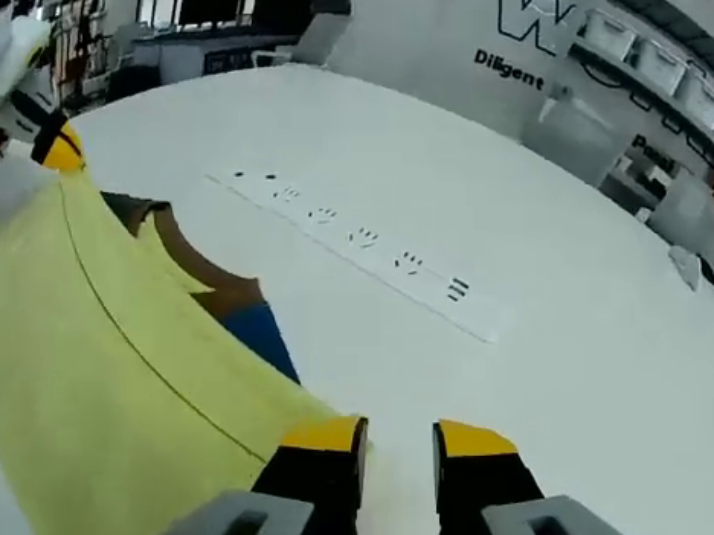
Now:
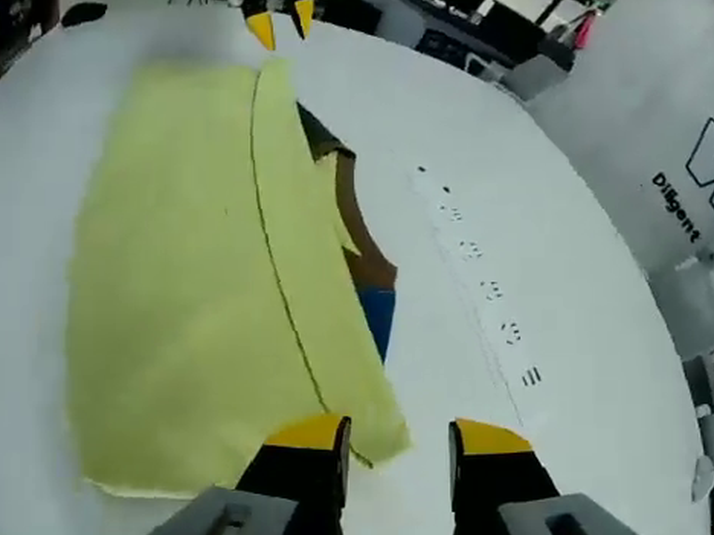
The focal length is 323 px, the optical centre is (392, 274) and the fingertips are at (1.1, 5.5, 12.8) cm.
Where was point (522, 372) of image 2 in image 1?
[444, 291]
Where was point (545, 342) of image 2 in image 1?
[450, 250]
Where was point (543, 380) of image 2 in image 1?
[471, 285]
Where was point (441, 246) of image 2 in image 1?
[291, 225]
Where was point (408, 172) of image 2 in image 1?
[227, 184]
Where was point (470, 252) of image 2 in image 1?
[323, 217]
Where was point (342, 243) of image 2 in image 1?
[190, 289]
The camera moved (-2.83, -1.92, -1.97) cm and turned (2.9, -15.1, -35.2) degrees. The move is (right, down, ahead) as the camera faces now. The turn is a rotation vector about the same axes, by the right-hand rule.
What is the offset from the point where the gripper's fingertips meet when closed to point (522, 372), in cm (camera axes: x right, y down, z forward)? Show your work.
In image 1: (444, 291)
Lens distortion: too large to triangulate
Depth ≈ 24.0 cm
Right of the camera ≈ 10.6 cm
Down from the camera ≈ 8.1 cm
Offset = (right, down, depth) - fingertips = (10.6, 8.1, 24.0) - (1.1, 5.5, 12.8) = (9.5, 2.6, 11.2) cm
Between the fingers? no
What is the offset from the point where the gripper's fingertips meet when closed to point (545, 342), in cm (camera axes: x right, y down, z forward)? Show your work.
In image 1: (450, 250)
Lens distortion: too large to triangulate
Depth ≈ 27.4 cm
Right of the camera ≈ 14.3 cm
Down from the camera ≈ 6.4 cm
Offset = (right, down, depth) - fingertips = (14.3, 6.4, 27.4) - (1.1, 5.5, 12.8) = (13.2, 0.9, 14.6) cm
Between the fingers? no
